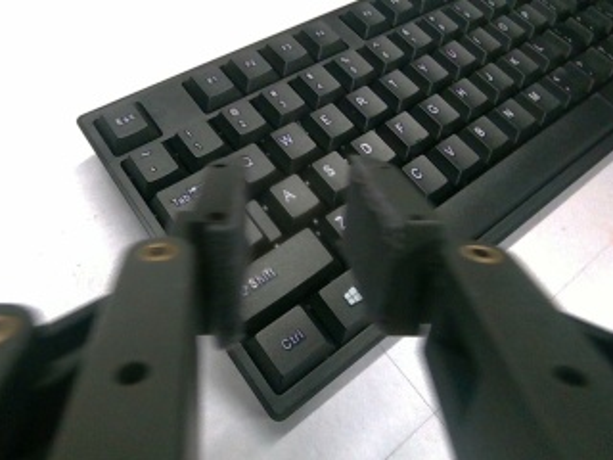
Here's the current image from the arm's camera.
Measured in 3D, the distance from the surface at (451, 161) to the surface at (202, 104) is 9.8 centimeters.
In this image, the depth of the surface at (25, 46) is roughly 18.0 centimeters.
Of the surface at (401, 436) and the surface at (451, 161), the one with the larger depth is the surface at (451, 161).
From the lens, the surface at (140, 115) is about 14.8 centimeters away.
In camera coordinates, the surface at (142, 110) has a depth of 15.1 centimeters.
